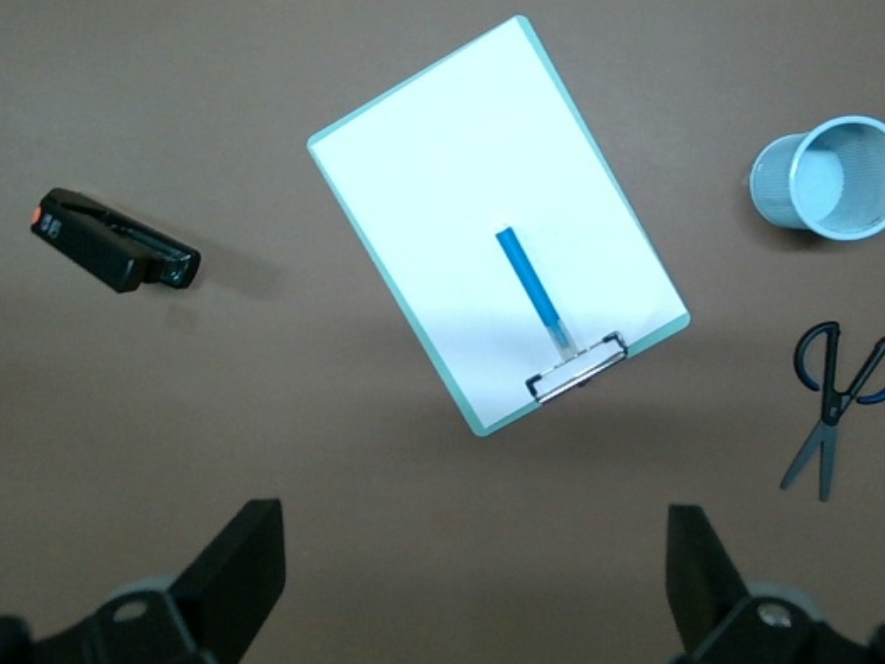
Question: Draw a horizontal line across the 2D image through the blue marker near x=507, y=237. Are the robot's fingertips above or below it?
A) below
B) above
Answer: A

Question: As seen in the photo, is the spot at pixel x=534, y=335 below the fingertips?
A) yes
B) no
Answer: B

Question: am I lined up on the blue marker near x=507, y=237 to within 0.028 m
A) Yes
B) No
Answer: B

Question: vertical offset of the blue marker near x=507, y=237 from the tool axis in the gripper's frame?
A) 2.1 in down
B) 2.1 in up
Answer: B

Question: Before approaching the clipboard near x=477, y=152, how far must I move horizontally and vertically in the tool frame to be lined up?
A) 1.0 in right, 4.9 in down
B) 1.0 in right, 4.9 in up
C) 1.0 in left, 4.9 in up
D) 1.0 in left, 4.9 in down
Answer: C

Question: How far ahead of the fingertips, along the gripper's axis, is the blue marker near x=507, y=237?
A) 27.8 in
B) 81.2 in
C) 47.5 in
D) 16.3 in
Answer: D

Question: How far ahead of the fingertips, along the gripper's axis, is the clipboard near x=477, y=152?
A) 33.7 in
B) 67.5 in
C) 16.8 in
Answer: C

